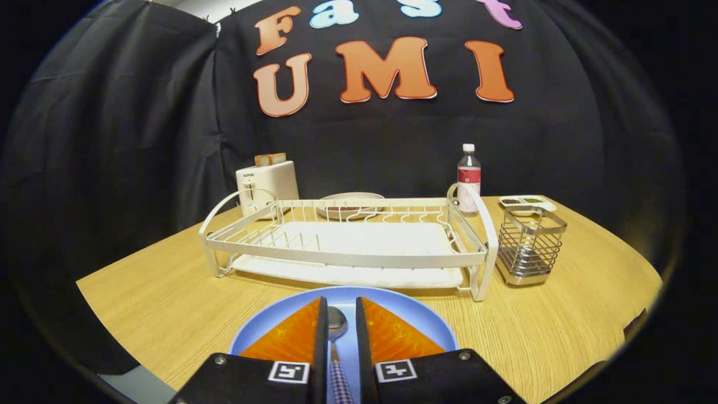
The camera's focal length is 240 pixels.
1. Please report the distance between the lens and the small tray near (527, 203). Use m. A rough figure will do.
0.51 metres.
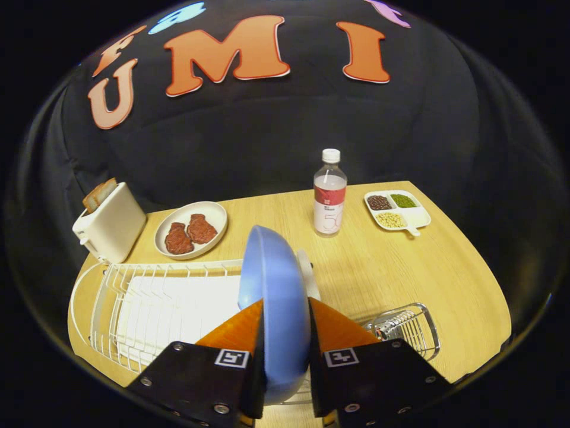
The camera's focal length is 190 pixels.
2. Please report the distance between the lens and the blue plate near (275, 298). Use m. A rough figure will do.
0.09 metres.
